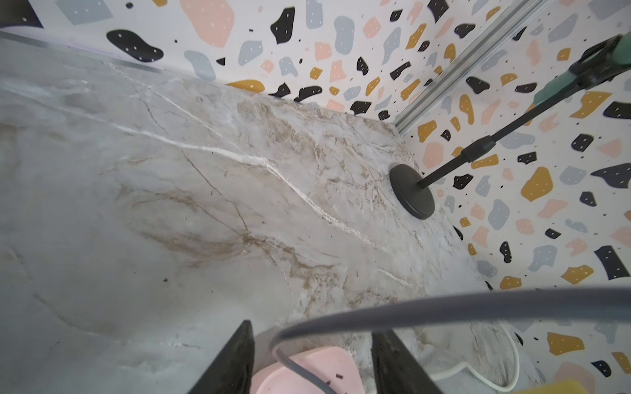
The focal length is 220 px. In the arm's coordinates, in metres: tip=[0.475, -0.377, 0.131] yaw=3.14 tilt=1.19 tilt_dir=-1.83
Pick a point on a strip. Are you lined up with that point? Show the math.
Strip: pixel (336, 368)
Spot straight below the gripper: (233, 353)
Error right in the picture: about 0.075 m
Error up in the picture: about -0.009 m
Picture right, in the arm's axes = (cos(yaw), sin(yaw)) = (cos(3.14), sin(3.14)) = (-1.000, 0.002)
Picture up, in the arm's axes = (-sin(yaw), cos(yaw)) = (-0.002, -1.000)
Move = error right * picture right + error up * picture up = 0.075 * (-1.000, 0.002) + (-0.009) * (-0.002, -1.000) = (-0.075, 0.009) m
Target = tip + move = (0.475, -0.377) + (-0.075, 0.009) = (0.400, -0.368) m
Length of the move = sqrt((-0.075)^2 + 0.009^2) = 0.076 m
Lined up (within 0.02 m)? 0.076 >= 0.02, so no
